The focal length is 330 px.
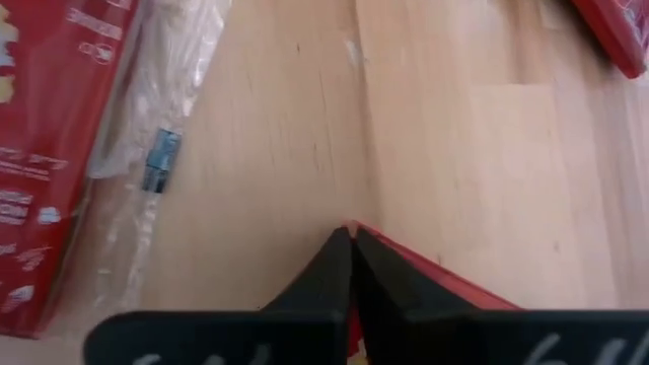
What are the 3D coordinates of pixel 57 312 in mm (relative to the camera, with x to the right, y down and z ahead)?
(-67, 33, 82)

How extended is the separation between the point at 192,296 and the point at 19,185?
0.05 metres

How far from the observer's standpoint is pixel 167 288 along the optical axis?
0.09 meters

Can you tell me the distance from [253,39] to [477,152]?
9.0cm

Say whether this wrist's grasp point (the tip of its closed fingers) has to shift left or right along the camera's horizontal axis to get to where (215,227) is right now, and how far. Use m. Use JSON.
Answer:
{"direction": "left", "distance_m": 0.042}

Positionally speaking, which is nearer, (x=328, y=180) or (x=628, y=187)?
(x=328, y=180)

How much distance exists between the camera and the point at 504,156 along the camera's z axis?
128mm

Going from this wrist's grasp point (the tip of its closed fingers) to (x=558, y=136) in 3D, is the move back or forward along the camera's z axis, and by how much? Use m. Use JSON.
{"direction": "forward", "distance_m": 0.028}

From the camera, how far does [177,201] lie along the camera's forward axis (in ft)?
0.30

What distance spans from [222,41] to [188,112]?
0.03 m

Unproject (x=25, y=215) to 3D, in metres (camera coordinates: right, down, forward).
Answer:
(-0.069, 0.007, 0.075)

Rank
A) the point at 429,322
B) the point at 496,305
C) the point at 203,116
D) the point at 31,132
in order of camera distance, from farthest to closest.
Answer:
1. the point at 496,305
2. the point at 203,116
3. the point at 31,132
4. the point at 429,322

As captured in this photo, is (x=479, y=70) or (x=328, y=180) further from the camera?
(x=479, y=70)

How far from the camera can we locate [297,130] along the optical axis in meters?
0.10

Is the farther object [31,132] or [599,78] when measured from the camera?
[599,78]

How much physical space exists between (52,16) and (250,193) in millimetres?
64

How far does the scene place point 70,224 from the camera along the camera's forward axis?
0.264 feet

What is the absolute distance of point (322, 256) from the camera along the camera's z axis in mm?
82

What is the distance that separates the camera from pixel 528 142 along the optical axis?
0.13m

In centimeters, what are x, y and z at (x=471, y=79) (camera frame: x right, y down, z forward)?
(5.7, -4.0, 12.6)

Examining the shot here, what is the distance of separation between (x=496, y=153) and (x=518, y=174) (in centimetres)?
1.3

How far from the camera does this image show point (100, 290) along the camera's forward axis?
0.281 ft

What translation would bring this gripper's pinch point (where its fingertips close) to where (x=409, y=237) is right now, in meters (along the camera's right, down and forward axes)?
(0.019, 0.000, 0.004)

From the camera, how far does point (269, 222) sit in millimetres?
100

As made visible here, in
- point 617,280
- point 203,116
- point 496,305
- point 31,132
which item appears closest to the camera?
point 31,132

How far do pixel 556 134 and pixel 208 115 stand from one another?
0.453ft

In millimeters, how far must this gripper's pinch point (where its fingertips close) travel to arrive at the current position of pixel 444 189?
39
